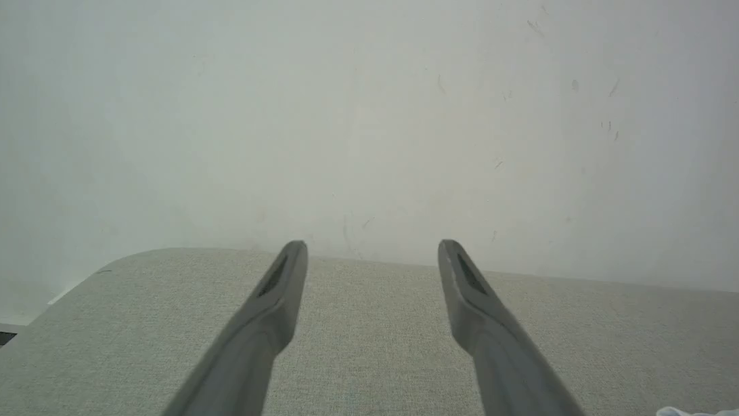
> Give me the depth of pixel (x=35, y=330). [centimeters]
30.2 cm.
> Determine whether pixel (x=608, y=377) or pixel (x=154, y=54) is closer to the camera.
Pixel (x=608, y=377).
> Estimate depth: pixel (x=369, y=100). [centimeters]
49.2 cm.
